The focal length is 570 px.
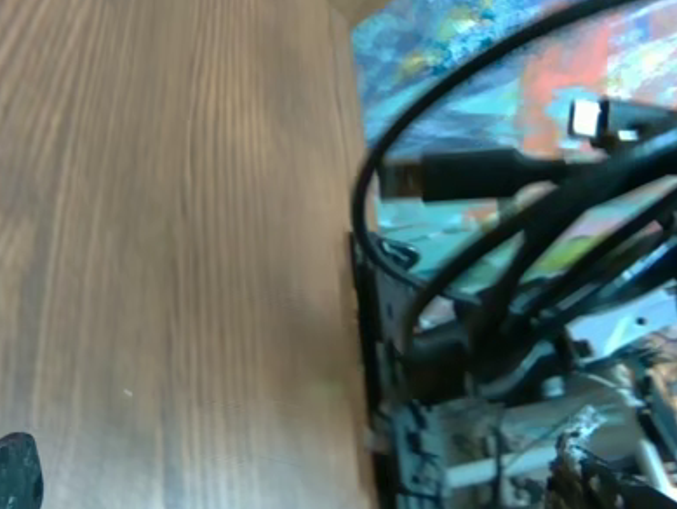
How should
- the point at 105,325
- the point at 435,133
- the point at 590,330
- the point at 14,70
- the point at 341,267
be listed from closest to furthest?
the point at 105,325 < the point at 14,70 < the point at 590,330 < the point at 341,267 < the point at 435,133

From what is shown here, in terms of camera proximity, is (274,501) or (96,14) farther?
(96,14)

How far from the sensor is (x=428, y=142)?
3.590ft

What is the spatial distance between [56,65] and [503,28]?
0.732 metres

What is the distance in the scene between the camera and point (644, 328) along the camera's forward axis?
364mm

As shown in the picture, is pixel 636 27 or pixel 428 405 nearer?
pixel 428 405

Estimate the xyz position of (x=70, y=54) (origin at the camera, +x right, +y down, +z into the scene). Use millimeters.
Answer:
(-181, -135, 373)

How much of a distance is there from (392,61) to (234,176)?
1.830ft

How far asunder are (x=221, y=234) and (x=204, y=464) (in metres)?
0.168

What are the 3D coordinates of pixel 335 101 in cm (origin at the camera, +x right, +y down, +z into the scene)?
(-0.5, -18.1, 68.0)

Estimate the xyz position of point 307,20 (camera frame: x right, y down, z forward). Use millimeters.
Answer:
(-41, -296, 719)

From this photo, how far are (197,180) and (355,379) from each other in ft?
0.693

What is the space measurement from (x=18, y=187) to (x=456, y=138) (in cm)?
90.6

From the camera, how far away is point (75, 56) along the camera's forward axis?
375 millimetres

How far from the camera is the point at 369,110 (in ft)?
3.333

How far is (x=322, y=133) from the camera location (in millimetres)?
622

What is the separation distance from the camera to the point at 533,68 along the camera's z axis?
0.969 metres

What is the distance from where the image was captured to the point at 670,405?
1.390 metres

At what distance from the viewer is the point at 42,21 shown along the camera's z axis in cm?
36.5

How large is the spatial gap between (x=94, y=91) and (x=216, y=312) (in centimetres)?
17.2

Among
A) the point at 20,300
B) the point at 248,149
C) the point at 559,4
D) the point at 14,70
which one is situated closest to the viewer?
the point at 20,300

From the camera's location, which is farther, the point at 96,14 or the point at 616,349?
the point at 96,14

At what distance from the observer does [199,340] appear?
1.184 feet
